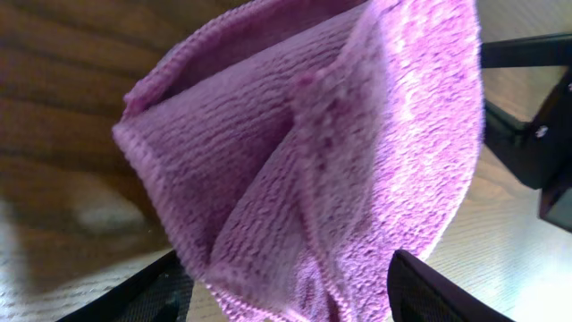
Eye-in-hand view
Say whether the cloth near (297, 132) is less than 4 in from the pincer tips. Yes.
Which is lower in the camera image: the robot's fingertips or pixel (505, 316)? Pixel (505, 316).
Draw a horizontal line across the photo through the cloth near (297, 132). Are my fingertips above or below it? Below.
